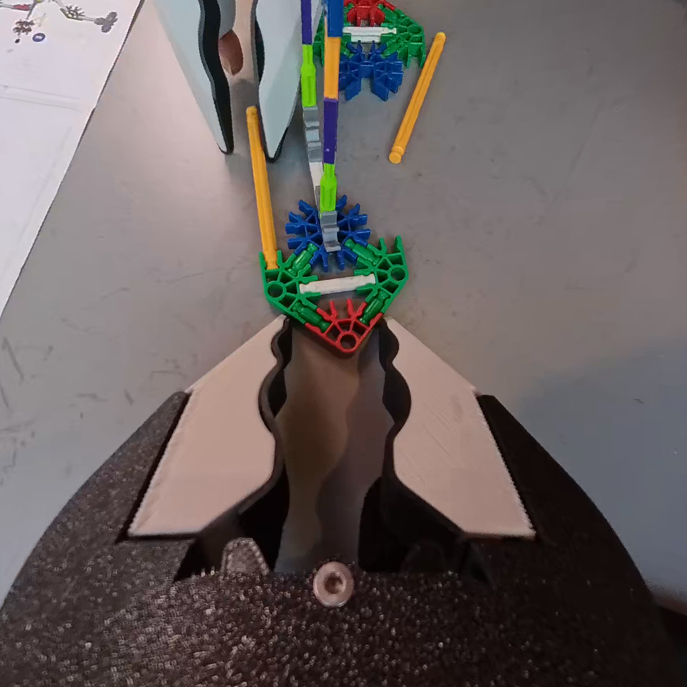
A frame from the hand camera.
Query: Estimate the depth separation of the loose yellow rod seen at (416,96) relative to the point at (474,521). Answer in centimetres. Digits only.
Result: 12.4
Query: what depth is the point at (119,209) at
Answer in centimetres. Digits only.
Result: 17.0
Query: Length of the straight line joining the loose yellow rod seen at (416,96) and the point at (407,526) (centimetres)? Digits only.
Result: 20.2
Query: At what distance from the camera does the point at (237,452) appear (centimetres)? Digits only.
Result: 7.6
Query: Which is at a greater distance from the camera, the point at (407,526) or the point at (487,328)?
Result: point at (487,328)
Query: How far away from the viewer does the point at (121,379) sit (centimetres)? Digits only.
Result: 14.6
